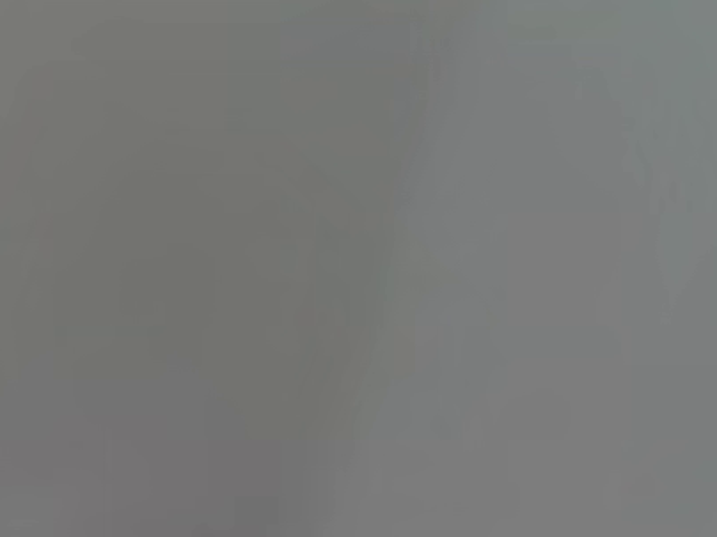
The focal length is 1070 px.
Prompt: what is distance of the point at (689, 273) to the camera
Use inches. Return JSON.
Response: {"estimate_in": 12.2}

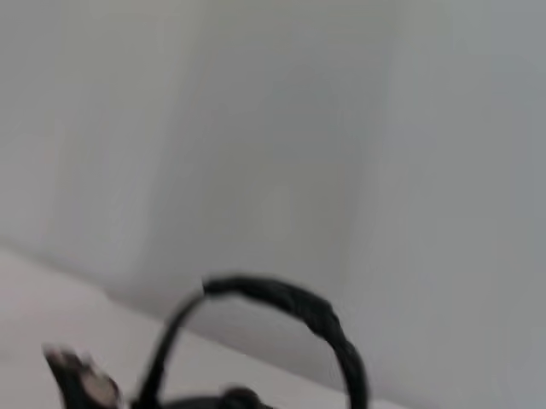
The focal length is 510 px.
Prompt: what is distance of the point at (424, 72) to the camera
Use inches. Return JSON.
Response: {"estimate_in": 19.6}

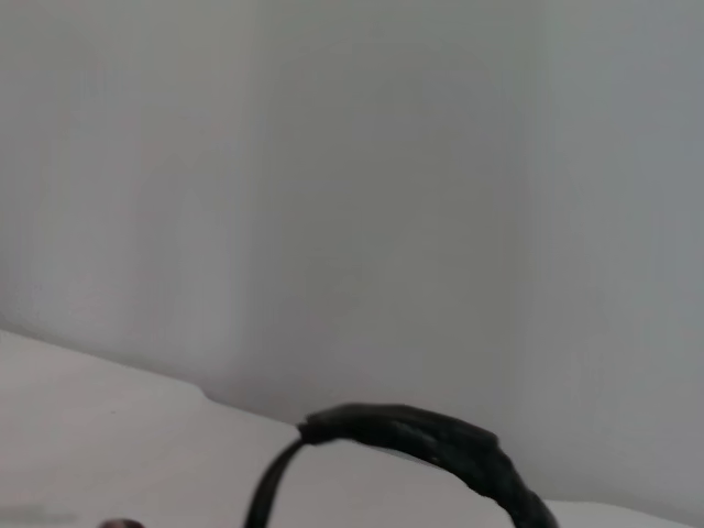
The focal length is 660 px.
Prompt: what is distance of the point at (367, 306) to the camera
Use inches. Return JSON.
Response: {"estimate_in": 21.9}

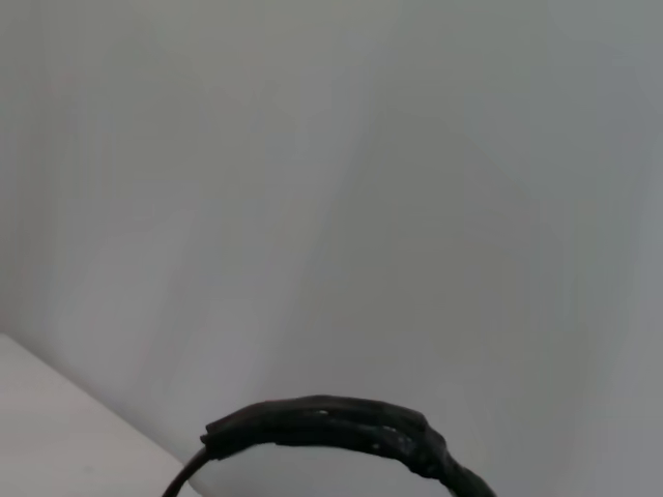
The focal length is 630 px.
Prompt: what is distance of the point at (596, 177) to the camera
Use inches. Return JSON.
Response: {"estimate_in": 16.4}

